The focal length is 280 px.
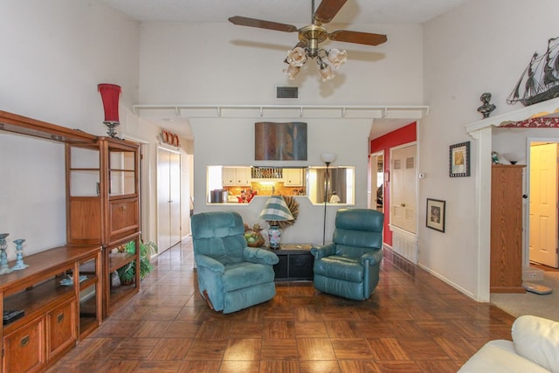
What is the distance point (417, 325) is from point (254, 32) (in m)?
4.53

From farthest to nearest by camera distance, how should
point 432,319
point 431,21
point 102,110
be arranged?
point 431,21, point 102,110, point 432,319

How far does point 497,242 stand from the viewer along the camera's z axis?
358 cm

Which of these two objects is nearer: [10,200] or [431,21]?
[10,200]

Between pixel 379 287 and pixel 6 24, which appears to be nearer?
pixel 6 24

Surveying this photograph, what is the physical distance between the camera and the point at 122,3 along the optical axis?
373 centimetres

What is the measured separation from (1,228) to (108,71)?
7.57 ft

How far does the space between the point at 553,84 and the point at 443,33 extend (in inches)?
81.9

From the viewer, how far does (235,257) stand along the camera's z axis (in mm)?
3523

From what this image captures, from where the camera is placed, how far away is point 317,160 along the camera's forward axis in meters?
4.48

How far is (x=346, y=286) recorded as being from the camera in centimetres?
327

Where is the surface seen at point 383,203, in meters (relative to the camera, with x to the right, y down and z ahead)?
(2.34, 0.37, 6.21)

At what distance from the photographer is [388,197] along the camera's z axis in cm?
595

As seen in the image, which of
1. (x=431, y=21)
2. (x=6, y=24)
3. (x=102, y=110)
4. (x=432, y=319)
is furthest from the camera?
(x=431, y=21)

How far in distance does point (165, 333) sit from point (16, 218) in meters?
1.64

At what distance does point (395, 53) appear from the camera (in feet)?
14.7

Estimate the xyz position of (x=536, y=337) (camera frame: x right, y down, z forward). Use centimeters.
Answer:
(118, 69, 127)

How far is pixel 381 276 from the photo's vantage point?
13.7ft

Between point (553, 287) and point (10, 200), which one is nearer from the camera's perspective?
point (10, 200)

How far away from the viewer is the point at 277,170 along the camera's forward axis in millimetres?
5043

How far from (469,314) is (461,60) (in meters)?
3.10

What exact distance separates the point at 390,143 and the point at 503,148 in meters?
2.03

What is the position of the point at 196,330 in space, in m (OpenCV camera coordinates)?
(-0.80, 1.39, 2.67)
